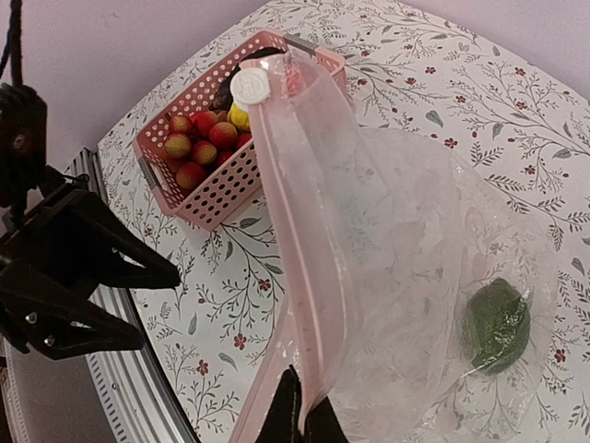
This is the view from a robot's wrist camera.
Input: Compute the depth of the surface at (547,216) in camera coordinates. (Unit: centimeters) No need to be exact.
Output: 28 centimetres
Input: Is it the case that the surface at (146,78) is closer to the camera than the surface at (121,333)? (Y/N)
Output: N
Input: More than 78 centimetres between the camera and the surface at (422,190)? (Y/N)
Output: N
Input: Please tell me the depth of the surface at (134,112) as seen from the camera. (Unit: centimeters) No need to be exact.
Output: 66 centimetres
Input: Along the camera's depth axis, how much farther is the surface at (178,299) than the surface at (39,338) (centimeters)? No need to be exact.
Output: 27 centimetres
